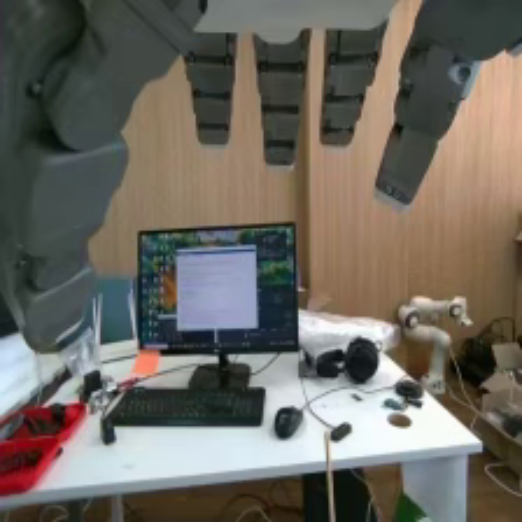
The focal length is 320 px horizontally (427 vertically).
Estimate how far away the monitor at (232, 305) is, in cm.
109.1
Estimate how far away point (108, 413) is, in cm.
89.8
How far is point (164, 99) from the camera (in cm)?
270.2
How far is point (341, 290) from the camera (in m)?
2.67
